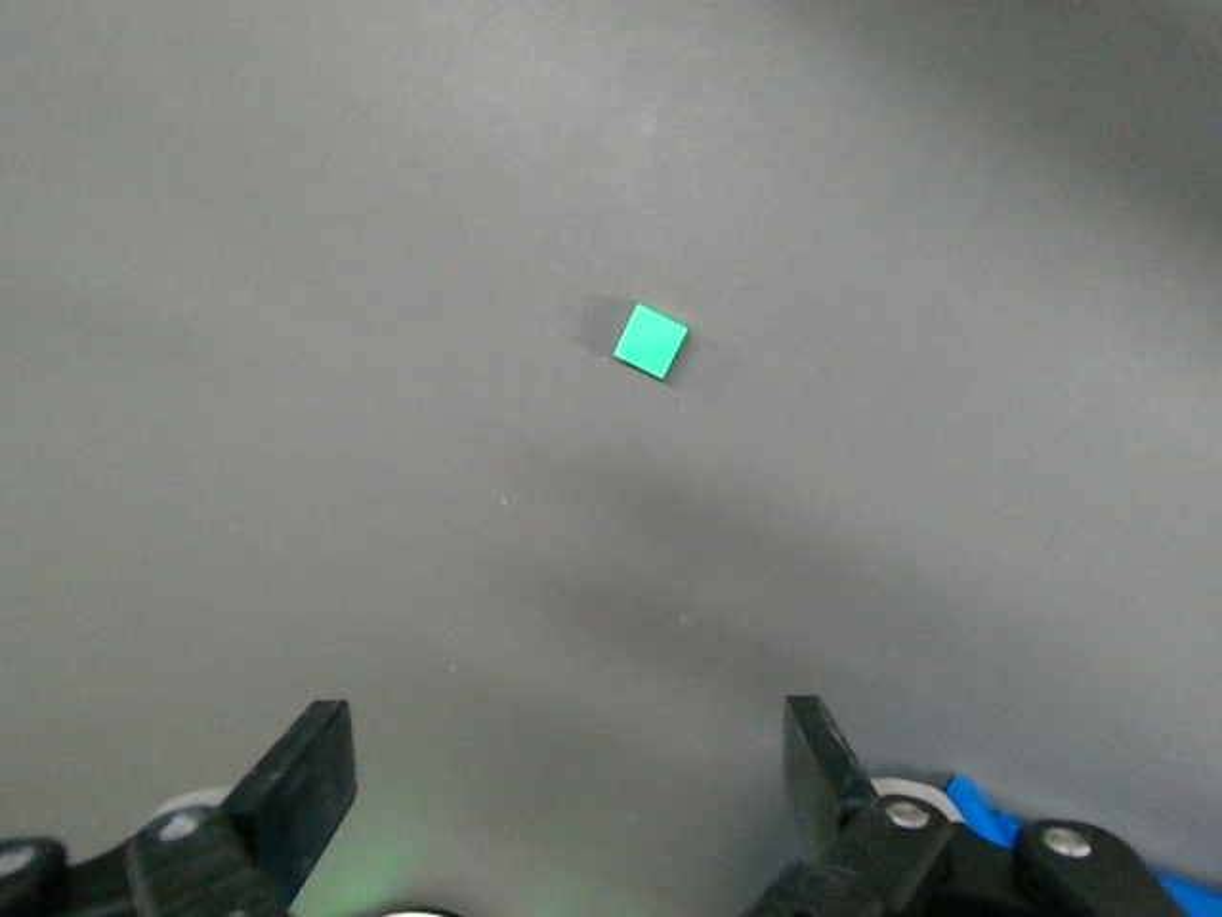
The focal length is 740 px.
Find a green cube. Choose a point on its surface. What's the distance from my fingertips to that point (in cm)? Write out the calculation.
Where the fingertips would meet: at (570, 746), depth ≈ 16.4 cm
Green cube: at (652, 342), depth ≈ 47.9 cm
Ahead = object depth - fingertip depth = 47.9 - 16.4 = 31.5 cm
Right of the fingertips ≈ 3.3 cm
Down from the fingertips ≈ -14.2 cm
Straight-line distance = sqrt(ahead^2 + right^2 + down^2) = sqrt(31.5^2 + 3.3^2 + (-14.2)^2) = 34.7 cm
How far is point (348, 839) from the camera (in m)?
0.616
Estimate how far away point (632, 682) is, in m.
0.569
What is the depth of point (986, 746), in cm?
56.8
